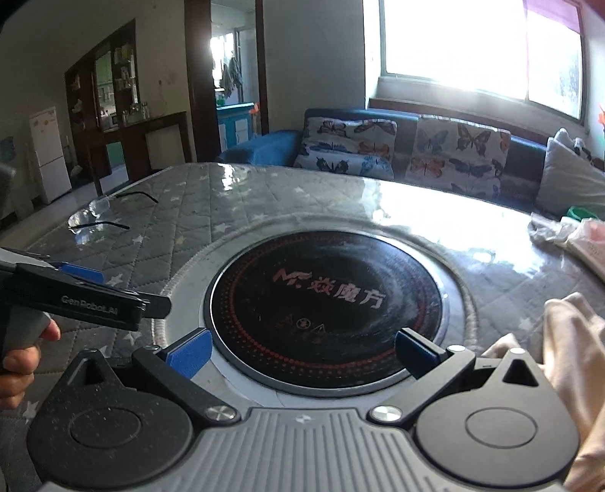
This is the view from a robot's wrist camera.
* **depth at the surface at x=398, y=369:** 0.18 m
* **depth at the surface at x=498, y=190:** 1.35 m
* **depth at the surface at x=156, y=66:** 2.21 m
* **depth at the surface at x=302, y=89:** 1.86 m
